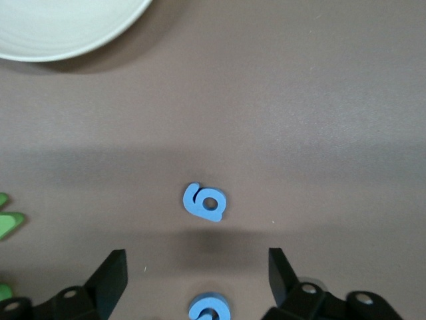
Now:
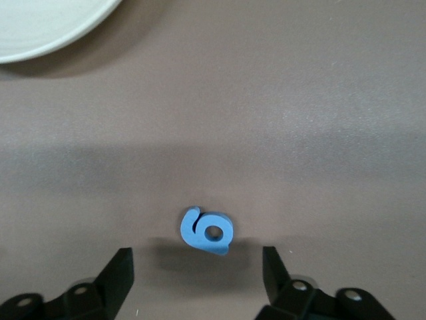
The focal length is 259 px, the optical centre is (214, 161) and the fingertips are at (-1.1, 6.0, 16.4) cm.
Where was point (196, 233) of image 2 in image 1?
[195, 203]
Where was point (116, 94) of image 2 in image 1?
[134, 88]
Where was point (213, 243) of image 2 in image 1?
[209, 211]
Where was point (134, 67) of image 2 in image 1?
[149, 66]
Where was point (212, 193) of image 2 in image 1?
[210, 171]
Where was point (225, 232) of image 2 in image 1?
[220, 203]
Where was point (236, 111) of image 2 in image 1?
[231, 105]
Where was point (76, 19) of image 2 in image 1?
[104, 27]
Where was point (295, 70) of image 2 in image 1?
[281, 72]
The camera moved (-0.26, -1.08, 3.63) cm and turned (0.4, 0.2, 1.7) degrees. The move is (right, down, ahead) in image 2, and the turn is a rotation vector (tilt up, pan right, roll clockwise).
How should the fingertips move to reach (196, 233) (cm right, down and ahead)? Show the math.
Match in image 1: (195, 203)
Lens distortion: small
With the camera's turn undone = (195, 203) rotated by (-0.4, -0.2, -1.7) degrees = (195, 205)
Parallax in y = 205 − 233 = -28 px
Pixels from centre = 205 − 161 = 44 px
Depth = (focal length × move down − pixels from centre × move ahead) / parallax = (259 × (-1.08) − 44 × 3.63) / (-28) = (-279.72 − 159.72) / (-28) = -439.44 / (-28) = 15.7 cm
Right of the camera = (x − centre x) × depth / focal length = (196 − 214) × 15.7 / 259 = -1.1 cm
Down from the camera = (y − centre y) × depth / focal length = (233 − 161) × 15.7 / 259 = 4.4 cm
Offset = (right, down, depth) − fingertips = (-1.1, 4.4, 15.7) − (-1.1, 6.0, 16.4) = (0.0, -1.6, -0.7) cm
Would closing now pinch that exact spot? maybe
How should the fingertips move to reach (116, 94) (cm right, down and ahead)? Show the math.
Match in image 1: (134, 88)
Lens distortion: small
With the camera's turn undone = (134, 88) rotated by (-0.4, -0.2, -1.7) degrees = (131, 92)
Parallax in x = 131 − 116 = 15 px
Pixels from centre = 131 − 214 = -83 px
Depth = (focal length × move right − pixels from centre × move ahead) / parallax = (259 × (-0.26) − (-83) × 3.63) / 15 = (-67.34 − (-301.29)) / 15 = 233.95 / 15 = 15.6 cm
Right of the camera = (x − centre x) × depth / focal length = (116 − 214) × 15.6 / 259 = -5.9 cm
Down from the camera = (y − centre y) × depth / focal length = (94 − 161) × 15.6 / 259 = -4.0 cm
Offset = (right, down, depth) − fingertips = (-5.9, -4.0, 15.6) − (-1.1, 6.0, 16.4) = (-4.8, -10.0, -0.8) cm
Would closing now pinch that exact spot? no
